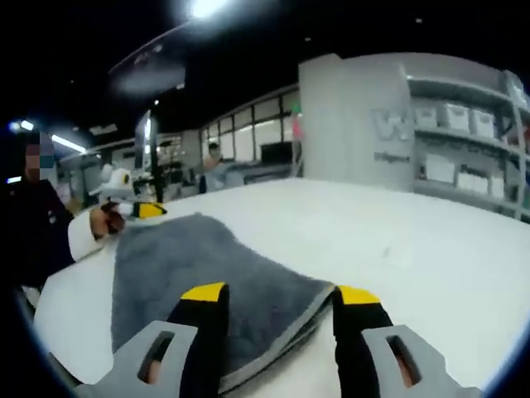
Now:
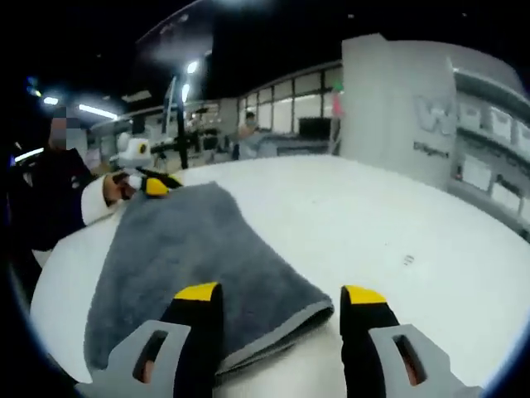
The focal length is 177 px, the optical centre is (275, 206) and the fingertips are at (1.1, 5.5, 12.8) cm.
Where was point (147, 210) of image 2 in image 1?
[143, 240]
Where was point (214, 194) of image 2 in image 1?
[205, 223]
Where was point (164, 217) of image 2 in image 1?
[163, 244]
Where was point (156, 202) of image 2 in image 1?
[149, 233]
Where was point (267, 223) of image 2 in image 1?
[259, 243]
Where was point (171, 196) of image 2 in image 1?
[163, 228]
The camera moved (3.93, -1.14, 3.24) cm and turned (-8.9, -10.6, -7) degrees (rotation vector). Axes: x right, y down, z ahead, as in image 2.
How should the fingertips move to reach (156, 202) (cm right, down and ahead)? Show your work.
In image 1: (149, 233)
Lens distortion: large, but it has little effect on this depth
Corrected for the turn = (149, 233) rotated by (8.9, 10.6, 7) degrees = (193, 192)
Disparity in x = 193 - 156 = 37 px
Pixels from centre = 193 - 275 = -82 px
Depth = (focal length · move right - pixels from centre · move ahead) / disparity = (177 · 3.93 - (-82) · 3.24) / 37 = (695.61 - (-265.68)) / 37 = 961.29 / 37 = 26.0 cm
Right of the camera ≈ -21.2 cm
Down from the camera ≈ -0.7 cm
From the fingertips = (right, down, depth) - fingertips = (-21.2, -0.7, 26.0) - (1.1, 5.5, 12.8) = (-22.3, -6.2, 13.2) cm
Between the fingers? no
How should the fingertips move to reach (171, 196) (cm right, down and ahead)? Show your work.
In image 1: (163, 228)
Lens distortion: large, but it has little effect on this depth
Corrected for the turn = (163, 228) rotated by (8.9, 10.6, 7) degrees = (205, 189)
Disparity in x = 205 - 171 = 34 px
Pixels from centre = 205 - 275 = -70 px
Depth = (focal length · move right - pixels from centre · move ahead) / disparity = (177 · 3.93 - (-70) · 3.24) / 34 = (695.61 - (-226.8)) / 34 = 922.41 / 34 = 27.1 cm
Right of the camera ≈ -18.5 cm
Down from the camera ≈ -1.9 cm
From the fingertips = (right, down, depth) - fingertips = (-18.5, -1.9, 27.1) - (1.1, 5.5, 12.8) = (-19.6, -7.4, 14.3) cm
Between the fingers? no
